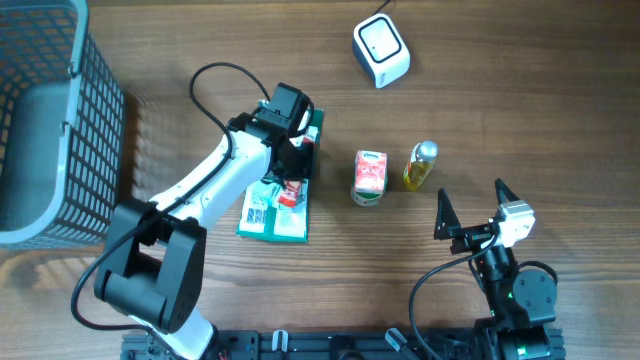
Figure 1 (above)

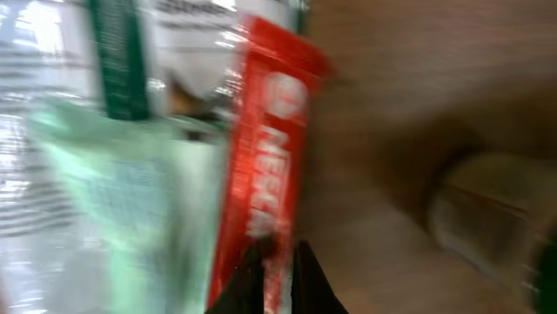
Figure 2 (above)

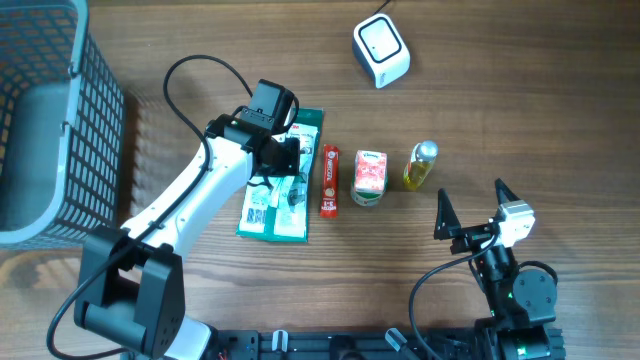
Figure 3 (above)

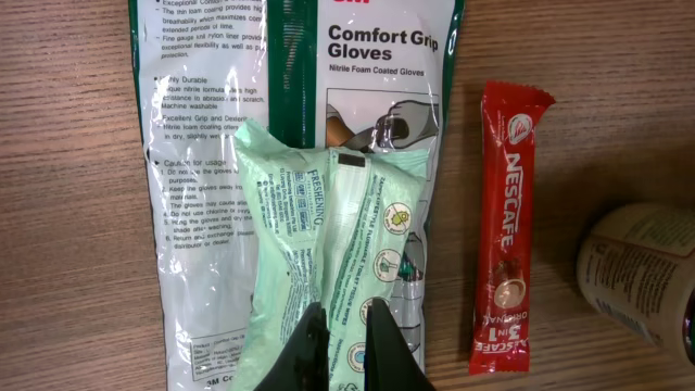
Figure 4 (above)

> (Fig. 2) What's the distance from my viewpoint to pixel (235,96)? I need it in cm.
12.6 centimetres.
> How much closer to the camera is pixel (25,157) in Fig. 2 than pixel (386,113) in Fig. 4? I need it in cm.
3.7 centimetres.
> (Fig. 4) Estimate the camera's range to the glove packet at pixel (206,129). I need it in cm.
15.0 centimetres.
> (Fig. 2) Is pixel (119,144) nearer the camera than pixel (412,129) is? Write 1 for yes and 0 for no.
1
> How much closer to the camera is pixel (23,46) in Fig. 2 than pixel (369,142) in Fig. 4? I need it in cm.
4.5 centimetres.
